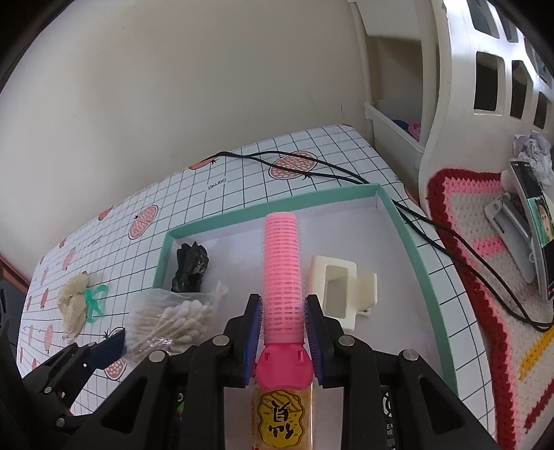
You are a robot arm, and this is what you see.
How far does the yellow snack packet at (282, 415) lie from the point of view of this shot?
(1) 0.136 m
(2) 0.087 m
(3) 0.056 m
(2) 0.087 m
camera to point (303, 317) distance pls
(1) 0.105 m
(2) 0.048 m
(1) 0.105 m
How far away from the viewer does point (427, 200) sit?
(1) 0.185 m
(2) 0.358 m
(1) 0.185 m
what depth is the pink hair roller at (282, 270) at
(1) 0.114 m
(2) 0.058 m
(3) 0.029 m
(1) 0.114 m
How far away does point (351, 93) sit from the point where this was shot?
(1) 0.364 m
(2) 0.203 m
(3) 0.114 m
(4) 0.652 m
(1) 0.364 m
